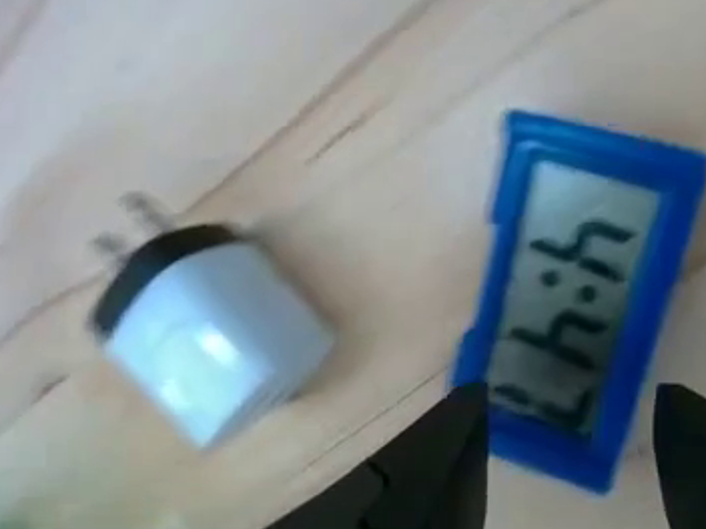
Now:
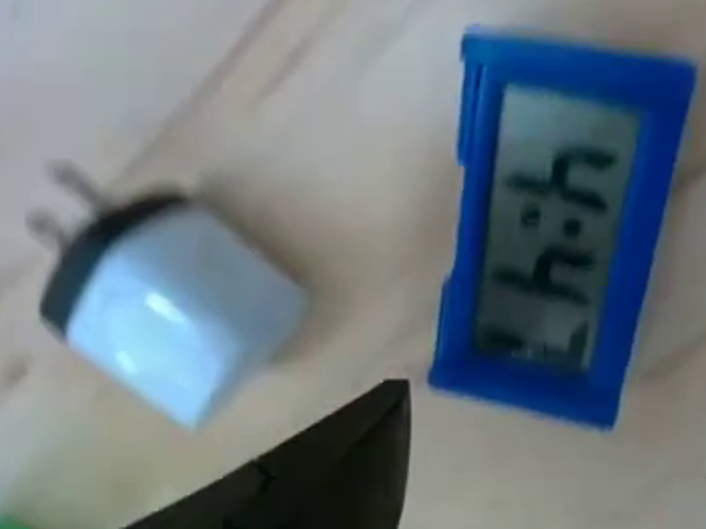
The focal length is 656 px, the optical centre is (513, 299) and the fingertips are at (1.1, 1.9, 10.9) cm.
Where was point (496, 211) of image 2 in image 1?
[517, 271]
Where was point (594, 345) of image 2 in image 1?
[597, 410]
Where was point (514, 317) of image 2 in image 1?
[524, 374]
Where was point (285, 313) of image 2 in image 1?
[310, 350]
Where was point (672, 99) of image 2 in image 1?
[687, 184]
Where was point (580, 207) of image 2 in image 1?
[596, 275]
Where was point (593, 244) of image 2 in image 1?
[605, 312]
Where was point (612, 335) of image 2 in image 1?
[615, 401]
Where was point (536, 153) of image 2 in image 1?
[560, 222]
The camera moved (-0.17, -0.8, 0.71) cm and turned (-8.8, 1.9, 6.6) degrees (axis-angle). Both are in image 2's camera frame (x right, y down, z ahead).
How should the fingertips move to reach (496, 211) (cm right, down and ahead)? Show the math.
In image 1: (517, 271)
Lens distortion: small
Corrected for the turn = (517, 271) rotated by (8.8, -1.9, -6.6) degrees = (486, 170)
Parallax in y = 170 − 211 = -41 px
Pixels from centre = 170 − 299 = -129 px
Depth = (focal length × move down − pixels from centre × move ahead) ÷ parallax = (656 × (-0.8) − (-129) × 0.71) ÷ (-41) = (-524.8 − (-91.59)) ÷ (-41) = -433.21 ÷ (-41) = 10.6 cm
Right of the camera = (x − centre x) × depth ÷ focal length = (496 − 513) × 10.6 ÷ 656 = -0.3 cm
Down from the camera = (y − centre y) × depth ÷ focal length = (211 − 299) × 10.6 ÷ 656 = -1.4 cm
Offset = (right, down, depth) − fingertips = (-0.3, -1.4, 10.6) − (1.1, 1.9, 10.9) = (-1.4, -3.3, -0.3) cm
Would the fingertips close on that exact spot? no
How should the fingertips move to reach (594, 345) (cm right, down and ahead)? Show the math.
In image 1: (597, 410)
Lens distortion: small
Corrected for the turn = (597, 410) rotated by (8.8, -1.9, -6.6) degrees = (580, 299)
Parallax in y = 299 − 345 = -46 px
Pixels from centre = 299 − 299 = 0 px
Depth = (focal length × move down − pixels from centre × move ahead) ÷ parallax = (656 × (-0.8) − 0 × 0.71) ÷ (-46) = (-524.8 − 0) ÷ (-46) = -524.8 ÷ (-46) = 11.4 cm
Right of the camera = (x − centre x) × depth ÷ focal length = (594 − 513) × 11.4 ÷ 656 = 1.4 cm
Down from the camera = (y − centre y) × depth ÷ focal length = (345 − 299) × 11.4 ÷ 656 = 0.8 cm
Offset = (right, down, depth) − fingertips = (1.4, 0.8, 11.4) − (1.1, 1.9, 10.9) = (0.3, -1.1, 0.5) cm
Would the fingertips close on that exact spot? maybe
